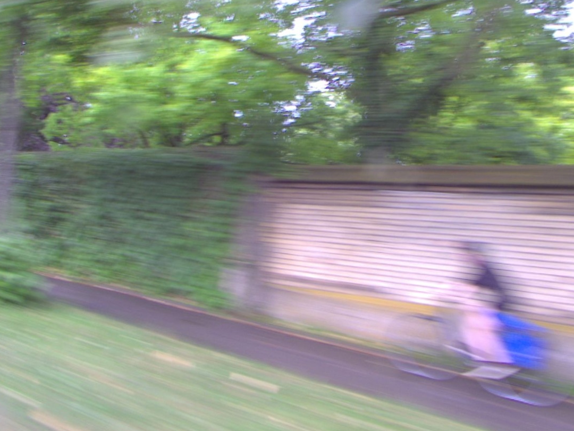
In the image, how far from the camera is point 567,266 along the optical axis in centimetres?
621

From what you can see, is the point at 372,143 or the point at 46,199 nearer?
the point at 372,143

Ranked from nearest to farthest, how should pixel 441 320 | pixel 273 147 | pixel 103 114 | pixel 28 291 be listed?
1. pixel 441 320
2. pixel 28 291
3. pixel 273 147
4. pixel 103 114

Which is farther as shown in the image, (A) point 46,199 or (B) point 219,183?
(A) point 46,199

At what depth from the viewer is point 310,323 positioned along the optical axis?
7804mm

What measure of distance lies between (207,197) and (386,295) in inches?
141

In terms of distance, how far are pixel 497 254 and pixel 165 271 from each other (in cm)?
565

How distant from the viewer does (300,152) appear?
23701 millimetres

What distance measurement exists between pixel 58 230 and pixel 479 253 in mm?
8520

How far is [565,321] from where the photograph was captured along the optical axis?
616 cm

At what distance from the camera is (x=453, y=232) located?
6.97m

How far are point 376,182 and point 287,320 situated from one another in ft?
8.00

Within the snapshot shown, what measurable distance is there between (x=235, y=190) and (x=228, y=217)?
1.59 feet

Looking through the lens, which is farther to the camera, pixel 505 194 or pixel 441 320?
pixel 505 194

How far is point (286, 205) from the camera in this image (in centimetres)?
834

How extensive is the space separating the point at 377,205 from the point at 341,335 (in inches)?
73.6

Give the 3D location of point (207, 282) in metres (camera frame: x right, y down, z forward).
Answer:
(-1.33, 1.07, 8.72)

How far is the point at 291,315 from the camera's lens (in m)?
8.04

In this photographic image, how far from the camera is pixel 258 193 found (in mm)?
8421

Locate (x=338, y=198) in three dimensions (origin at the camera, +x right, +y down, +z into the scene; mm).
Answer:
(775, -248, 7868)

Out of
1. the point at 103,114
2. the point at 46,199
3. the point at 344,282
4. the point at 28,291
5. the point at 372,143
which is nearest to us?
the point at 28,291

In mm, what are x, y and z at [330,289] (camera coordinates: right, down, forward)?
(652, 1067, 7786)

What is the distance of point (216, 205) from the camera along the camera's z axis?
894cm
